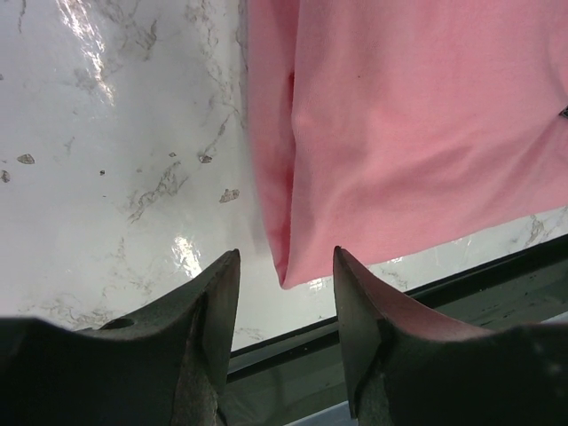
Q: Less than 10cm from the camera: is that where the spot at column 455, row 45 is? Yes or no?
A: no
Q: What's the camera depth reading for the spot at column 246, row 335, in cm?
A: around 25.6cm
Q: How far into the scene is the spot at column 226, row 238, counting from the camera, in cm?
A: around 19.6cm
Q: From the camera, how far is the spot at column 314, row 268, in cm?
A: around 18.2cm
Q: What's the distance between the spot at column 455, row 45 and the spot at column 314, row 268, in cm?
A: around 12.2cm
